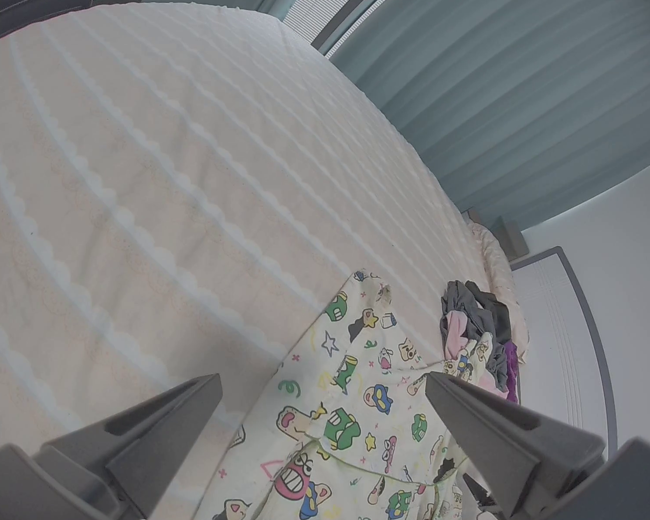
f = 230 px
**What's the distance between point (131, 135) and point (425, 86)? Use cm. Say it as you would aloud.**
One hundred thirty-six centimetres.

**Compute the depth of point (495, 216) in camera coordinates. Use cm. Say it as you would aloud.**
One hundred forty-two centimetres.

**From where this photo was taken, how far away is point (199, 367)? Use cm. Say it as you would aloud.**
Sixteen centimetres.

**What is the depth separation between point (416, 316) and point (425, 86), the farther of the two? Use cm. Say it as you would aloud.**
Fifty-eight centimetres.

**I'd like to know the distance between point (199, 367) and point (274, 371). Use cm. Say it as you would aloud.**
Seven centimetres.

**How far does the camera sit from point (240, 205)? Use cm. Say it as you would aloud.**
Twenty-five centimetres.

